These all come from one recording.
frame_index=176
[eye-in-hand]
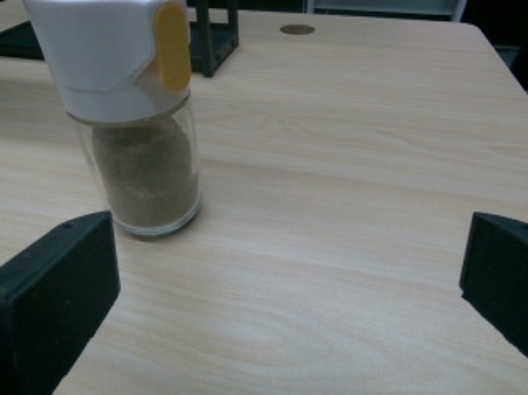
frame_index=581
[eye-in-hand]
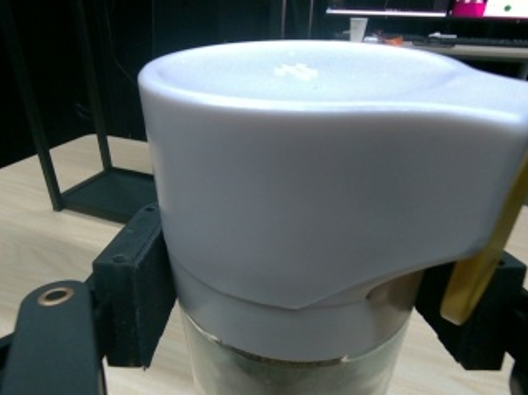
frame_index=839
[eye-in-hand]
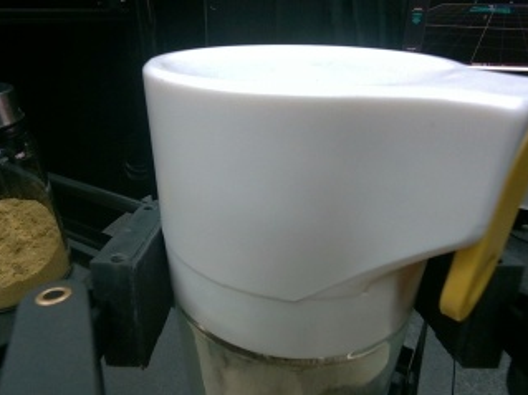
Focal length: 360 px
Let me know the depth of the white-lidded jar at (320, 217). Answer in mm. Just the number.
54
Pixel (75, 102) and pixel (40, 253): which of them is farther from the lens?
pixel (75, 102)
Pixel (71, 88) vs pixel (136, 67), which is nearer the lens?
pixel (71, 88)
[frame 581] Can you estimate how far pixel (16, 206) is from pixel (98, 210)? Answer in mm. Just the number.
102
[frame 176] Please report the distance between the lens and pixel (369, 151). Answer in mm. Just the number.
254
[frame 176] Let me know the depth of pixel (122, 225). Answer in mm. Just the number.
183
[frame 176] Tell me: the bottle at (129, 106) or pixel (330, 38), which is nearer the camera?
bottle at (129, 106)
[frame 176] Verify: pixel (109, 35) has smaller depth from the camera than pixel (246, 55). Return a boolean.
True
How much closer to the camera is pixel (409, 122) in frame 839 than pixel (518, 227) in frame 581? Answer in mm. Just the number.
341
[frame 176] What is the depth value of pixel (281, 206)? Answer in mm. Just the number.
210
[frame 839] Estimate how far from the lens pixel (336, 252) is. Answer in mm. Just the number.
57
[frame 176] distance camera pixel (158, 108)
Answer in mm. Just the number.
142
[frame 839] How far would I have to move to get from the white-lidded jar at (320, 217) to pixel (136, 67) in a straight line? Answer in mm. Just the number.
1745
